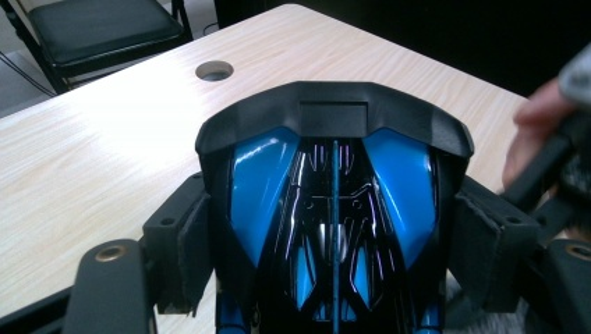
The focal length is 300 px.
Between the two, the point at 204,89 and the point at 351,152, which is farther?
the point at 204,89

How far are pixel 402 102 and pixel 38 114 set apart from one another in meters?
0.403

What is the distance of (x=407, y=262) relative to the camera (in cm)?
7.4

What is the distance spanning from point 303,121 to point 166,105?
1.062 feet

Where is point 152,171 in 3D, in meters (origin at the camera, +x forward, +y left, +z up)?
(0.288, 0.137, -0.004)

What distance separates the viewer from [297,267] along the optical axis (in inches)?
2.95

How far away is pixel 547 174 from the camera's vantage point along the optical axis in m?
0.121

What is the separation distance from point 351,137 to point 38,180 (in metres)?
0.320

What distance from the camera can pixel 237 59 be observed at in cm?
42.7

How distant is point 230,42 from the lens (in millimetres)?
455

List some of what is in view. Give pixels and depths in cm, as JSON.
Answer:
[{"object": "blue-and-black toy car", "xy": [333, 209], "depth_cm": 7.4}]

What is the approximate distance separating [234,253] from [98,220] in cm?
23.1

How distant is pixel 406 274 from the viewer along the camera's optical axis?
0.074m

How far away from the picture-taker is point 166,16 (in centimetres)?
101.3

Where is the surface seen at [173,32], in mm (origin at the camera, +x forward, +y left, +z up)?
(969, 394, 435)

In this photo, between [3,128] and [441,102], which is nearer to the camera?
[3,128]

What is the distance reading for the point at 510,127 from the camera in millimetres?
366

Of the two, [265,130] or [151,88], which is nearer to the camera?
[265,130]
